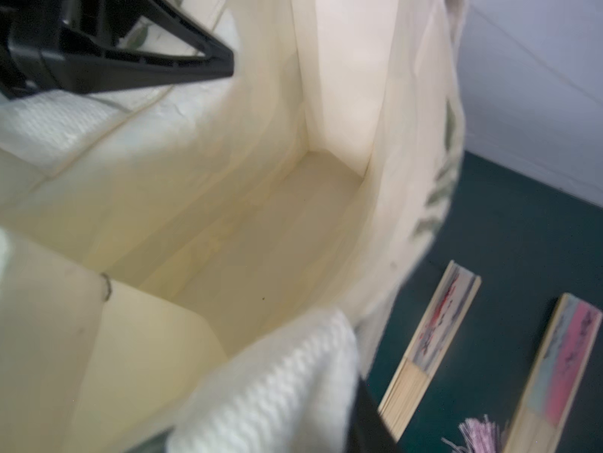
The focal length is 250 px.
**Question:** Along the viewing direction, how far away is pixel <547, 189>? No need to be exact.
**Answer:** 0.33m or so.

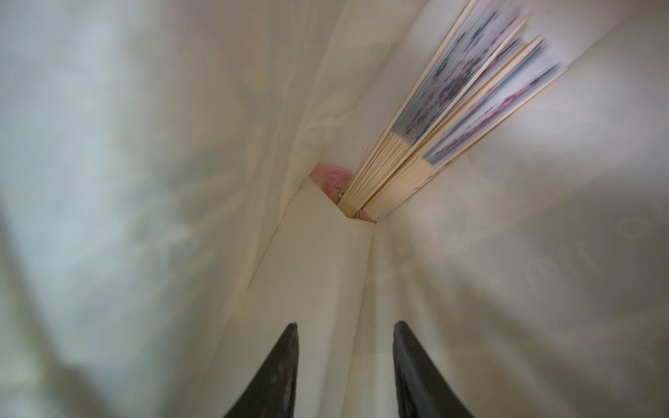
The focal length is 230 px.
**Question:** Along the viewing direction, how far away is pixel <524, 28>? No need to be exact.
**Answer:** 0.15m or so.

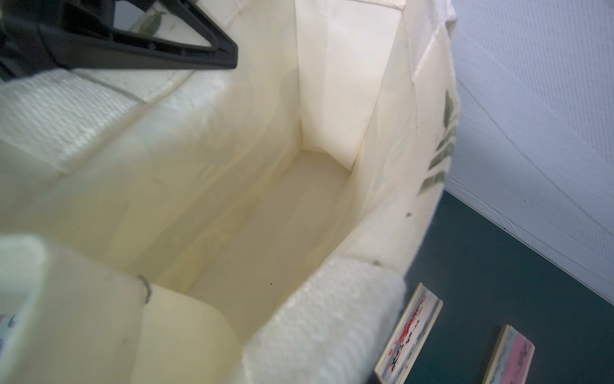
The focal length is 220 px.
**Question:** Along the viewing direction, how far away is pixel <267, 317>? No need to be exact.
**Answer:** 0.24m or so.

